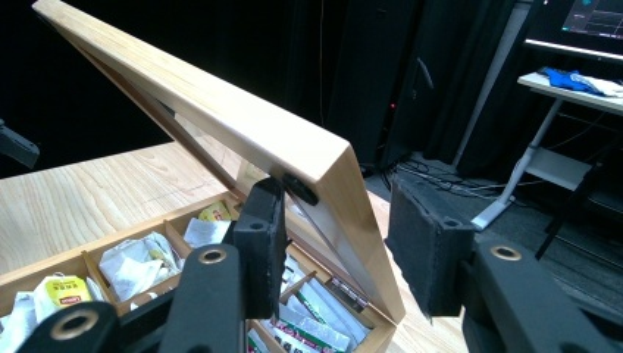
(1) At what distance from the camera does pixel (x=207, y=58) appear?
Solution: 1160 millimetres
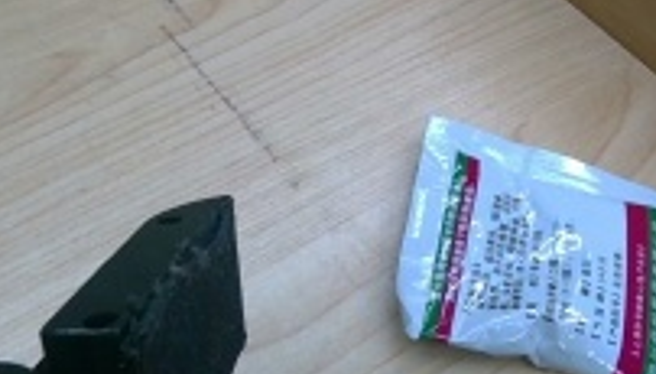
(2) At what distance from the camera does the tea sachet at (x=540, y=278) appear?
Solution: 172 millimetres
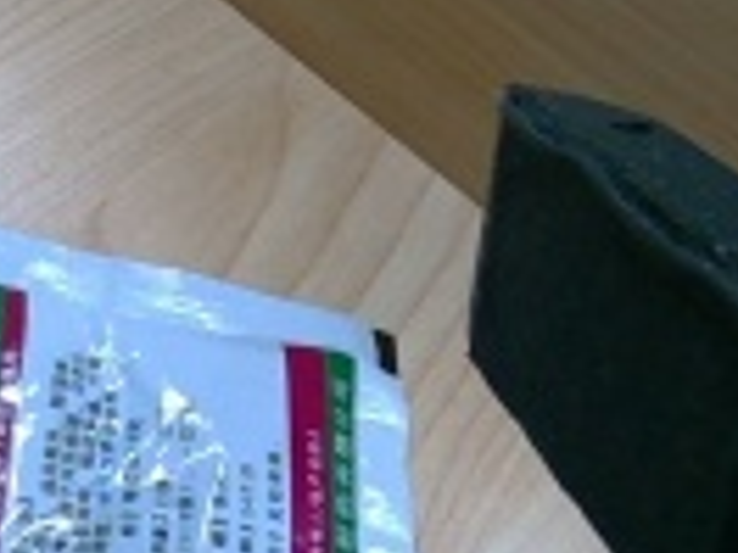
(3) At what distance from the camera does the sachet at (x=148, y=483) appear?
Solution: 179 millimetres
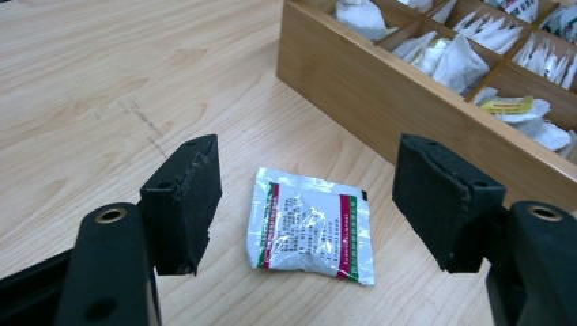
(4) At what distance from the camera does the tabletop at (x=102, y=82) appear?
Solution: 256 millimetres
